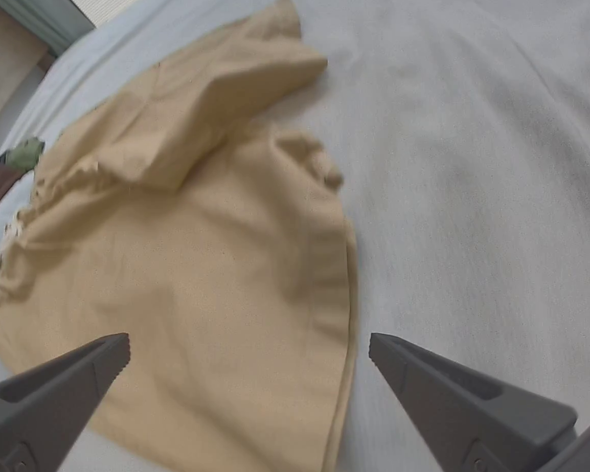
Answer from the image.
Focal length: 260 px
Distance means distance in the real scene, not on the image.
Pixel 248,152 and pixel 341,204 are 0.077 m apart.
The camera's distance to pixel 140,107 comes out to 0.266 m.
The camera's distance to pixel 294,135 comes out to 0.169 m.
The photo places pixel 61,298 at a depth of 0.207 m.
